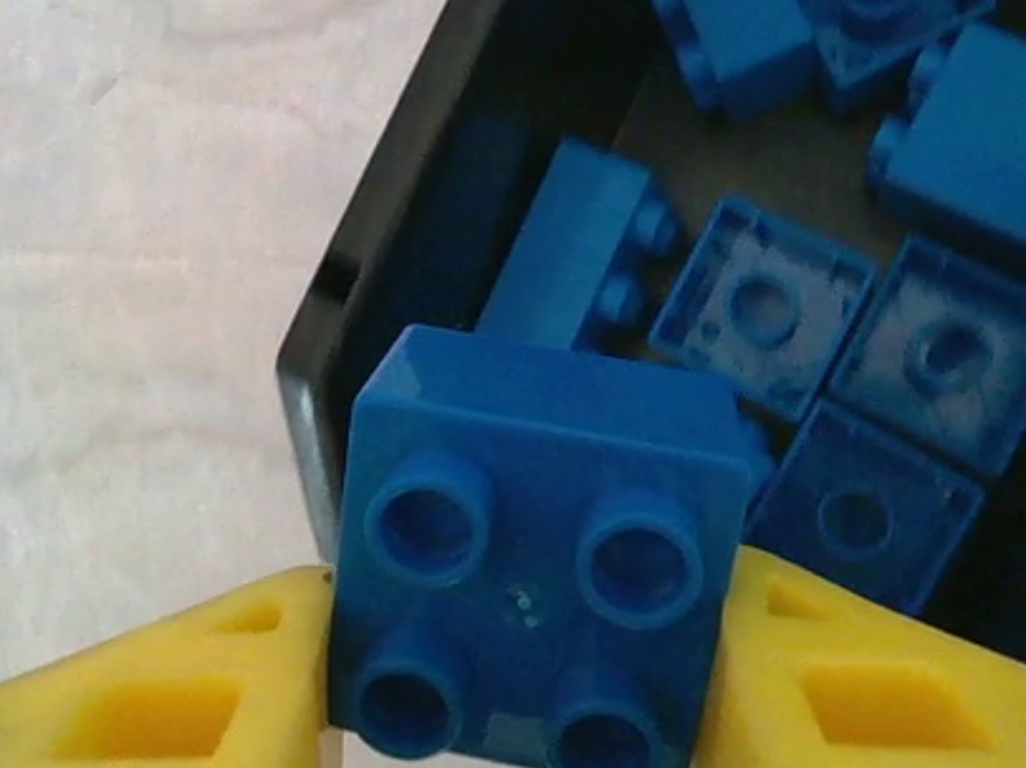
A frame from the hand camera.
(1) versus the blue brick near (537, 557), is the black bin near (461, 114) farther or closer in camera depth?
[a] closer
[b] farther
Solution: b
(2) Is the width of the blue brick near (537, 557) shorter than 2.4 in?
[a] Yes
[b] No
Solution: a
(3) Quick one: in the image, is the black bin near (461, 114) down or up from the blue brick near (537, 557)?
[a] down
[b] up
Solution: b
